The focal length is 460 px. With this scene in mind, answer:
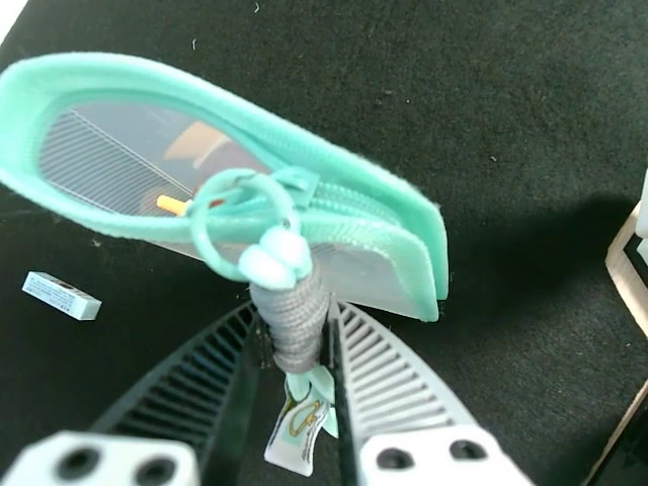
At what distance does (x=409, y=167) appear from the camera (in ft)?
0.99

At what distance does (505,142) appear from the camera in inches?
11.39

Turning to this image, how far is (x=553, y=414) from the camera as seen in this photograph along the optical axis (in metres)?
0.27

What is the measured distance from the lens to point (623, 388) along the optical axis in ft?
0.86

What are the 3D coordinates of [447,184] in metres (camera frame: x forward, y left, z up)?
(0.295, -0.085, 0.033)

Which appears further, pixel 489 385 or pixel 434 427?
pixel 489 385

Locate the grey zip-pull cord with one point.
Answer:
[287, 295]

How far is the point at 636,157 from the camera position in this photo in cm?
27.1

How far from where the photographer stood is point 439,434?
0.08m

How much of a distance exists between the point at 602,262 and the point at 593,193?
1.61 inches

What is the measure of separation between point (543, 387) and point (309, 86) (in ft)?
0.80

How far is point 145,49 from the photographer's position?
1.170 ft

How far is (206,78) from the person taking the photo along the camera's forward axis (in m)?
0.35

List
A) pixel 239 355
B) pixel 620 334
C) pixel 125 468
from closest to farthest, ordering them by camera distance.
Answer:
pixel 125 468 → pixel 239 355 → pixel 620 334

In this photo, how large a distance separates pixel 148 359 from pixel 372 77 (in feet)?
0.83

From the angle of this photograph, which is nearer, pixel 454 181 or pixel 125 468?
pixel 125 468

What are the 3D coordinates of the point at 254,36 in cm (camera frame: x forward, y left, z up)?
(33.8, 4.3, 14.6)

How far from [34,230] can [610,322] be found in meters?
0.41
